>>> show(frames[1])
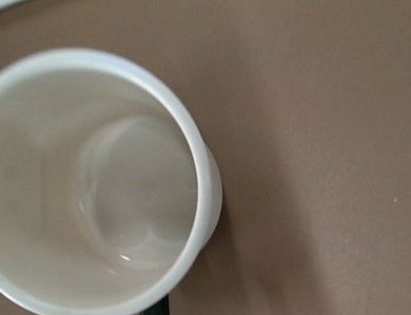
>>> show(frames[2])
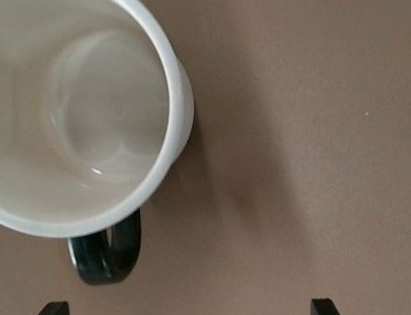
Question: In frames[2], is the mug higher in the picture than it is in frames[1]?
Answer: Yes

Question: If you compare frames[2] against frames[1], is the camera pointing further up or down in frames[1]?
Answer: Up

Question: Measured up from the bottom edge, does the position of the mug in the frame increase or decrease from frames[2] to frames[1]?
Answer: Decrease

